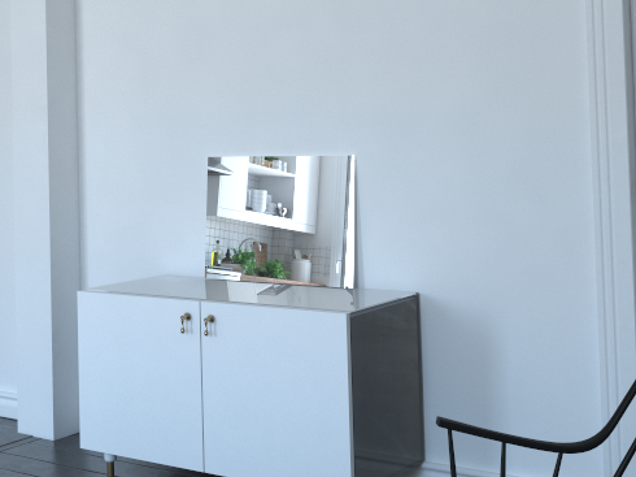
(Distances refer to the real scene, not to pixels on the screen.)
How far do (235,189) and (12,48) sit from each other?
4.23 feet

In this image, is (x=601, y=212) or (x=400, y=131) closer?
(x=601, y=212)

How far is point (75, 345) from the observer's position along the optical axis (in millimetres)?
5211

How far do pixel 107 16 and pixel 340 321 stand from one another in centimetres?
197

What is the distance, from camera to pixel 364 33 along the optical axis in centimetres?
438

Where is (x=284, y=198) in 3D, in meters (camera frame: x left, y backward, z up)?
(0.13, -4.60, 0.16)

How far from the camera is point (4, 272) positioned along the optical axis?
547cm

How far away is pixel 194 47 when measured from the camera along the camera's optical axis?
4788 millimetres

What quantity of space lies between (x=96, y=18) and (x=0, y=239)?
3.99 ft

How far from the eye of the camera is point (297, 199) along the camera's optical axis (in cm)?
457

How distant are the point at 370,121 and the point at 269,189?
1.71ft

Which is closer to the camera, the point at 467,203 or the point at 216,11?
the point at 467,203

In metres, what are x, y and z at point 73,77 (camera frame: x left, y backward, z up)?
(1.11, -5.11, 0.73)

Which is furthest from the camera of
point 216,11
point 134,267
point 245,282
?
point 245,282

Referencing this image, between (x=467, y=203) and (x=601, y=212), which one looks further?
(x=467, y=203)

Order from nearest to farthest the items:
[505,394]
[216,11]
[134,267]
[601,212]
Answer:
1. [601,212]
2. [505,394]
3. [216,11]
4. [134,267]

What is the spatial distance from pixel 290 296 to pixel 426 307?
6.91ft

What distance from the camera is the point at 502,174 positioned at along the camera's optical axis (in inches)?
164

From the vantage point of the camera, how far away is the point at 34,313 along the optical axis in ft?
16.8

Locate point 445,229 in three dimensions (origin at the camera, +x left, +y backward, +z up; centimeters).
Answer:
(-46, -429, 4)

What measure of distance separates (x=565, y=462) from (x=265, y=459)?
102 cm

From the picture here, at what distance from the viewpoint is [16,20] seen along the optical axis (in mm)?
5037

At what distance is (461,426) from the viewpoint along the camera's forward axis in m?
2.86
